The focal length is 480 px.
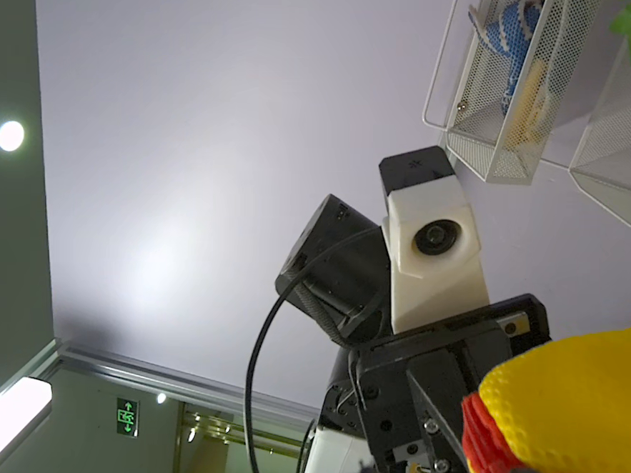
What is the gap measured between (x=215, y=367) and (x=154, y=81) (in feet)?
1.501

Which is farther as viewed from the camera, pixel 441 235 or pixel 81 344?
pixel 81 344

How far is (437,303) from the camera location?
0.768 ft

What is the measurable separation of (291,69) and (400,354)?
0.493 m

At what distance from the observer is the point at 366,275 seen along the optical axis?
297 mm

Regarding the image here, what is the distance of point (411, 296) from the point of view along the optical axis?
0.229 metres

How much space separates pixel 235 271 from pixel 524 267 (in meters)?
0.449

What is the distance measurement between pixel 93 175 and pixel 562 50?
0.670 meters

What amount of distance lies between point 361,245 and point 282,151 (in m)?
0.423

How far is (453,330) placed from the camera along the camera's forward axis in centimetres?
23.6

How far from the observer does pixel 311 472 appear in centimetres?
42.8

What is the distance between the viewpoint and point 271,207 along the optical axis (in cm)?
74.2

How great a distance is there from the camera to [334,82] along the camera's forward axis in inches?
24.97

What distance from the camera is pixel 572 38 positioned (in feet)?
1.357

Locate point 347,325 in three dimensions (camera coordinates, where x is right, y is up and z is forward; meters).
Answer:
(0.023, -0.053, 0.317)

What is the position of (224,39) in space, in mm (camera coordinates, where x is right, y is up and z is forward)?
(-108, 235, 653)

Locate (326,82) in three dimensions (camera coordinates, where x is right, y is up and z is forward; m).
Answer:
(0.019, 0.188, 0.637)

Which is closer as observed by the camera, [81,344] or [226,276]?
[226,276]

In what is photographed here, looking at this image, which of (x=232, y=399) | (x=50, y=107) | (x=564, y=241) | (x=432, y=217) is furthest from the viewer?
(x=232, y=399)

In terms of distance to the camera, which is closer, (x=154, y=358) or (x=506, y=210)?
(x=506, y=210)

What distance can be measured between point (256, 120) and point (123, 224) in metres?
0.279

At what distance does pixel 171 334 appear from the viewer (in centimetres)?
90.3

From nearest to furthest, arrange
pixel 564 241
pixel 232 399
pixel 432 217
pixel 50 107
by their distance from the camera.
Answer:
pixel 432 217 → pixel 564 241 → pixel 50 107 → pixel 232 399
